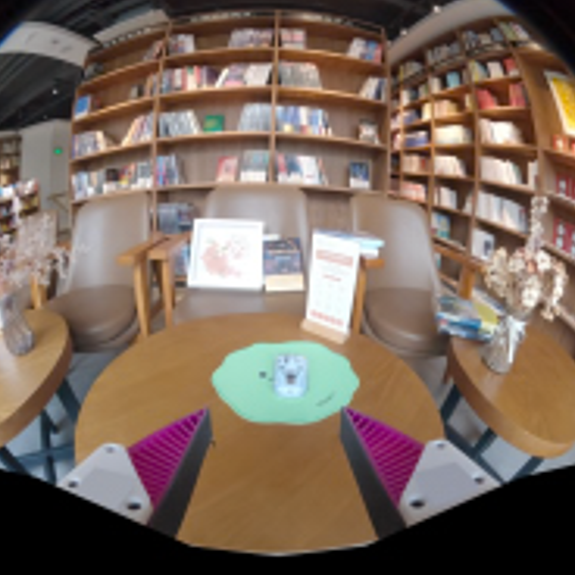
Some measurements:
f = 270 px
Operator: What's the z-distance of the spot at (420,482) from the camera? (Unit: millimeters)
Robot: Its depth is about 69mm.
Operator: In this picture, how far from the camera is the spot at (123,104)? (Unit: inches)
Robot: I'd say 56.4in.
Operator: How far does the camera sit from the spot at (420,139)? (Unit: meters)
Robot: It's 2.849m away.
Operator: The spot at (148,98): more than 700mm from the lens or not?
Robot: Yes.
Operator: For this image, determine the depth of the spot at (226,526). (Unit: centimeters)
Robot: Estimated at 20.6cm.
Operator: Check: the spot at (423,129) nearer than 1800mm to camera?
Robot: No.
